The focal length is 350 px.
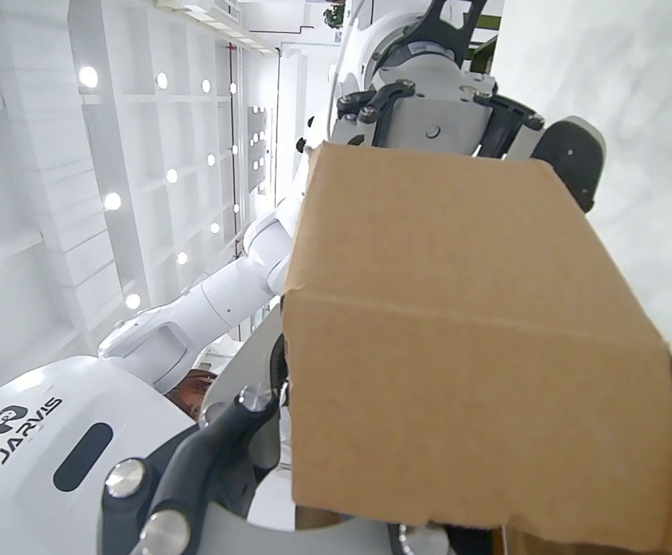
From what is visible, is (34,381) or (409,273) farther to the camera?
(34,381)

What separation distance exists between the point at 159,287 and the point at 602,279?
19.962 ft

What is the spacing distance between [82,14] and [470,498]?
586.4 cm

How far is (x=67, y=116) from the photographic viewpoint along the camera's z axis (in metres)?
3.847

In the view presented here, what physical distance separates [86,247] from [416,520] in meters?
5.311

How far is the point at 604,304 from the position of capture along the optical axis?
0.207ft

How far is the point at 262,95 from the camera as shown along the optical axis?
21.512 ft

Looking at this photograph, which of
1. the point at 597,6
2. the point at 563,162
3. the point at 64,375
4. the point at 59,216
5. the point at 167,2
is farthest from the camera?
the point at 167,2

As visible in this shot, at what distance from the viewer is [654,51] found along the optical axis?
24.6cm

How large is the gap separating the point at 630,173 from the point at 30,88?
5.170 m

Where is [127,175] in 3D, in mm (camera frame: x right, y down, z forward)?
(-2798, -1375, 4450)

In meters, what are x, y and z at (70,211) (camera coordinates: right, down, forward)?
(-3.274, -0.835, 3.982)

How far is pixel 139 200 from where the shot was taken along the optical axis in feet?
15.686

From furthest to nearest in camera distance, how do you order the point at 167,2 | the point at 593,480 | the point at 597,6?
1. the point at 167,2
2. the point at 597,6
3. the point at 593,480

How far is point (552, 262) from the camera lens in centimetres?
7.1

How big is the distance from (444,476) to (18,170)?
5355 millimetres

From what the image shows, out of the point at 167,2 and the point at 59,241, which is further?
the point at 167,2

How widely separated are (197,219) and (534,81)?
6.475m

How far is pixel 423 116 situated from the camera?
0.663 feet

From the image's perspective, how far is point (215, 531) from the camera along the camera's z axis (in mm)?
54

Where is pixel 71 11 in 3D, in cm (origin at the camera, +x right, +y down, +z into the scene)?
(-320.0, -325.8, 385.1)

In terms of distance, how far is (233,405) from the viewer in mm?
81

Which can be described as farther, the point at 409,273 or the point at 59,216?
the point at 59,216
